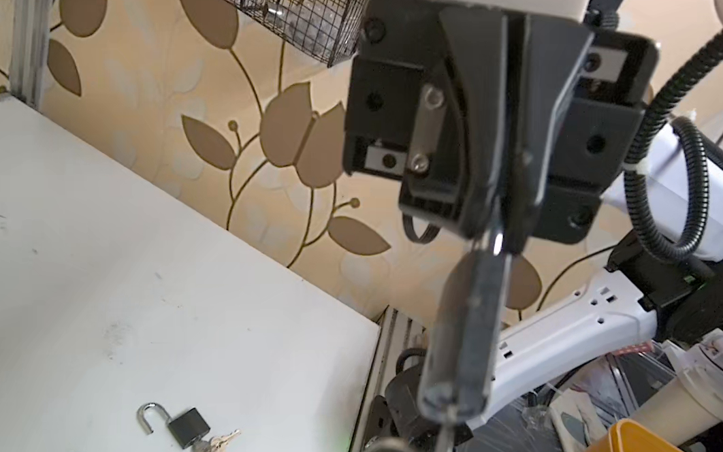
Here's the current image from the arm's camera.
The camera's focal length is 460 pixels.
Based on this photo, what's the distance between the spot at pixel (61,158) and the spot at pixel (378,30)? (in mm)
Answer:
about 685 mm
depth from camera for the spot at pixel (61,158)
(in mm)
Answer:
about 669 mm
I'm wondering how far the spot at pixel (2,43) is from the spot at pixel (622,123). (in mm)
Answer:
about 892 mm
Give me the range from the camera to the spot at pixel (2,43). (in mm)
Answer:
about 714 mm
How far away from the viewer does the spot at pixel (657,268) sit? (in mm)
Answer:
about 440 mm
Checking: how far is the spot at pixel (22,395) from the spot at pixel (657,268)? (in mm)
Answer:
about 597 mm
